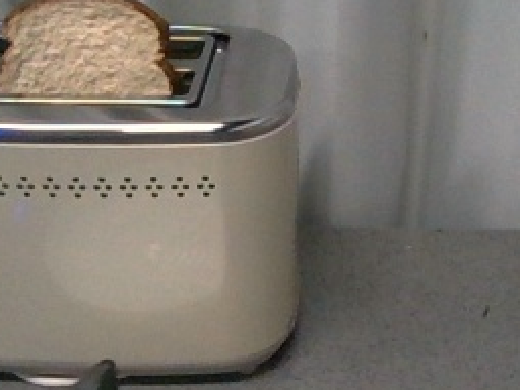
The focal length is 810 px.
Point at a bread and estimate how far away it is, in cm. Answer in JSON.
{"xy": [80, 43], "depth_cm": 44.3}
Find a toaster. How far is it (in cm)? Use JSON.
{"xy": [57, 236], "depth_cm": 43.8}
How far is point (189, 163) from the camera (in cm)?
41.5
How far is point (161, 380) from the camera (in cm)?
51.1
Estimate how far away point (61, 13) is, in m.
0.439
